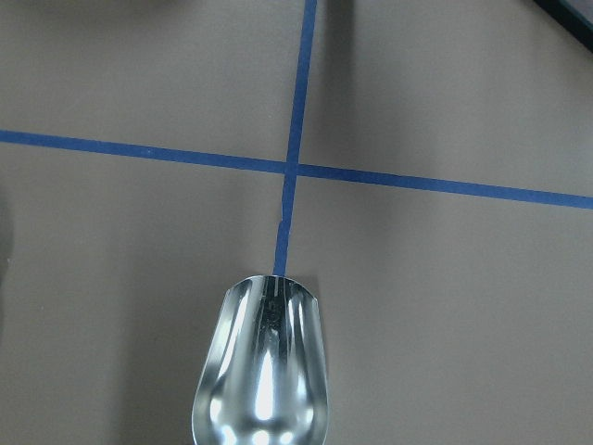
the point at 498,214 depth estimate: 35.9 centimeters
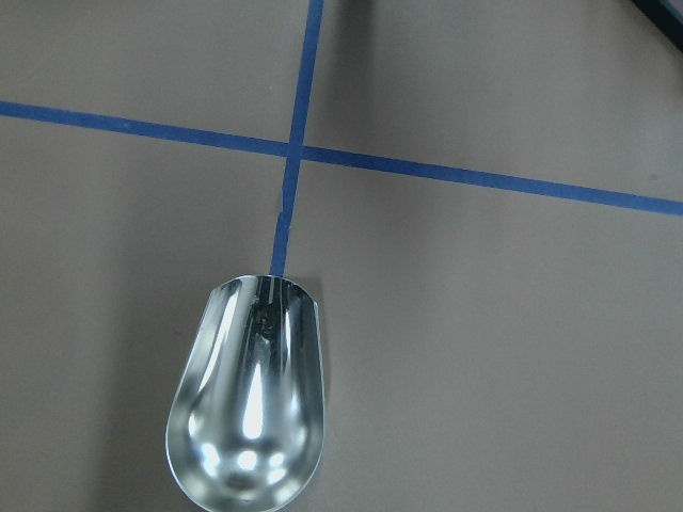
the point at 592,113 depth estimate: 35.7 centimeters
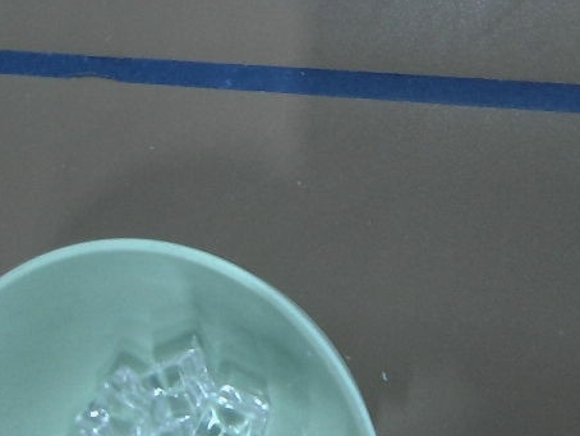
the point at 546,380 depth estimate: 19.5 centimeters
